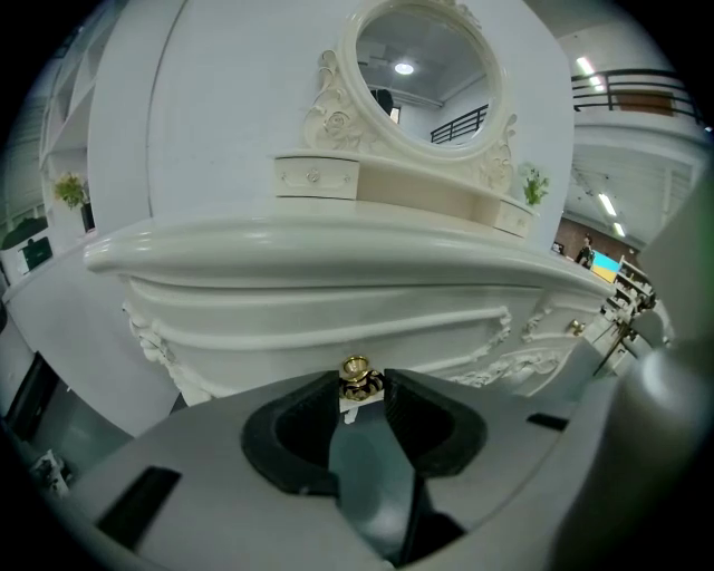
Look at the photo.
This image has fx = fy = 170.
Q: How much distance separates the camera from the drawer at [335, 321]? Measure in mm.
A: 102 millimetres
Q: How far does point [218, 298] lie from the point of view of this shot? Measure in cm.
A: 8.6 centimetres
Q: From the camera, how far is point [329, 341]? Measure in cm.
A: 10.5 centimetres
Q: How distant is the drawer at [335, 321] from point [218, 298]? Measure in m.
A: 0.076 metres
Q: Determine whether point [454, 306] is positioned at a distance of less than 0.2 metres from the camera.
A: yep
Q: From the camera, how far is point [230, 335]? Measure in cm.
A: 9.5 centimetres
